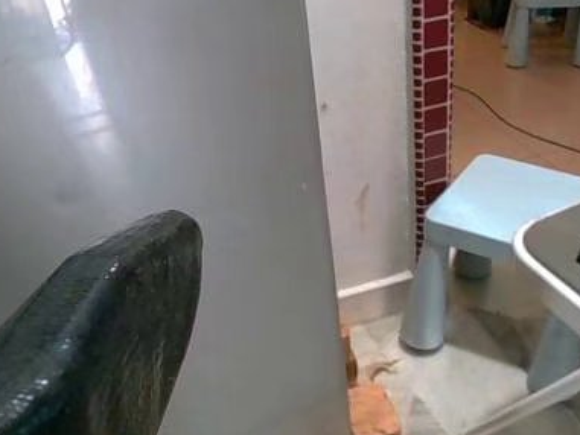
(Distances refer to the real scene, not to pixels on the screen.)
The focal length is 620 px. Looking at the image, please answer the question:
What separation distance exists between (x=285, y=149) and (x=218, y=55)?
10.1cm

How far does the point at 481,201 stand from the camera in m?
1.025

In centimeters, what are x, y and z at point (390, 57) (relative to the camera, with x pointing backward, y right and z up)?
(-98.1, 16.4, 26.1)

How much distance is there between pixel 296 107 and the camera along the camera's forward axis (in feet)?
1.701

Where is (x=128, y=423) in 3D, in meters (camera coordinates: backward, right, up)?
(-0.077, -0.019, -0.025)

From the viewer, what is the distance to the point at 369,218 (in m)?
1.109

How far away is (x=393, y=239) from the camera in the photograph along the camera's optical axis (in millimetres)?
1150

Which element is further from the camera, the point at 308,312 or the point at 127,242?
the point at 308,312

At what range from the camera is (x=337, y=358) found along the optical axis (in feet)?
2.192

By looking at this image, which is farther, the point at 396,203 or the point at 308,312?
the point at 396,203

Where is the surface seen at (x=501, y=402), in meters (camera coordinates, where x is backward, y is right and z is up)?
(-0.997, 0.351, -0.306)

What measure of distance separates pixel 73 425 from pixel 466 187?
106.8cm

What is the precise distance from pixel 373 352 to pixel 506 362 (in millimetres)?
237

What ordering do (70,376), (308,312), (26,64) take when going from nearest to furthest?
(70,376) → (26,64) → (308,312)

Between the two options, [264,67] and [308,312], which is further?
[308,312]

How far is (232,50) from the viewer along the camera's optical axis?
0.478m

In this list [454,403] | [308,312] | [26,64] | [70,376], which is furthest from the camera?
[454,403]

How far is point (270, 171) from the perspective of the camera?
53.6 cm

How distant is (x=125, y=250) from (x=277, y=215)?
47.9cm

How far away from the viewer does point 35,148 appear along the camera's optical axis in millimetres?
461

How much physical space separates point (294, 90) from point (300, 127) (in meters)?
0.033

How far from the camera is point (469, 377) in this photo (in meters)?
1.050

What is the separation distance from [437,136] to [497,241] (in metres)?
0.242
